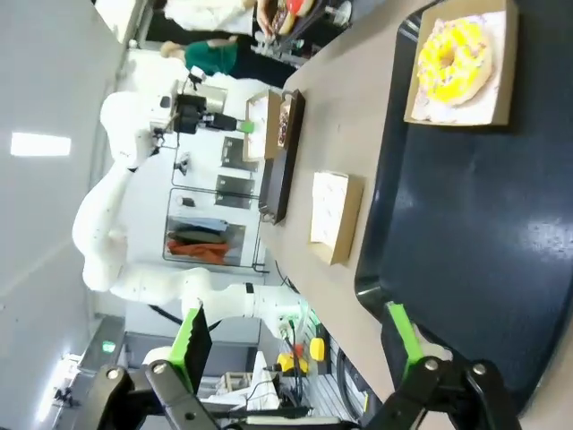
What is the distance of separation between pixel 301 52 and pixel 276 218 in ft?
8.554

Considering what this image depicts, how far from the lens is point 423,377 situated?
83 mm

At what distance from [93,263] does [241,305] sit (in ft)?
1.544

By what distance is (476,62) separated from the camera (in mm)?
230

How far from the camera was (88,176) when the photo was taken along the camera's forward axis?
340.1cm

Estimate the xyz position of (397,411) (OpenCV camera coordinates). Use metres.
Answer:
(0.028, 0.049, 0.071)

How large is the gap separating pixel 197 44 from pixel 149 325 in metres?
3.577

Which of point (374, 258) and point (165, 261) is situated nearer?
point (374, 258)

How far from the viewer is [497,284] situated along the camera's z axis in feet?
0.749

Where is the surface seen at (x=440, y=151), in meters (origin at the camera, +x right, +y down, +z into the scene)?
(0.161, -0.075, 0.317)

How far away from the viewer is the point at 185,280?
979 mm

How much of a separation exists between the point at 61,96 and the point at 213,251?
2.669 metres

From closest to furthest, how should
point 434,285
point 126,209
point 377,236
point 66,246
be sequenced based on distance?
point 434,285 < point 377,236 < point 66,246 < point 126,209

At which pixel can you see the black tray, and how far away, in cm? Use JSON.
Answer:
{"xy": [466, 225], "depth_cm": 27.3}

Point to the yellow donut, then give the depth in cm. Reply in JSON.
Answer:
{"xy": [457, 58], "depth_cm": 24.8}

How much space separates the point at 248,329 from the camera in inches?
174.67

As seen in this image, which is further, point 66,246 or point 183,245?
point 183,245

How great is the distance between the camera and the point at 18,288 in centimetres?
193.6

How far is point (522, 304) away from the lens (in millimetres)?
200

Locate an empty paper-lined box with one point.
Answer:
[333, 216]
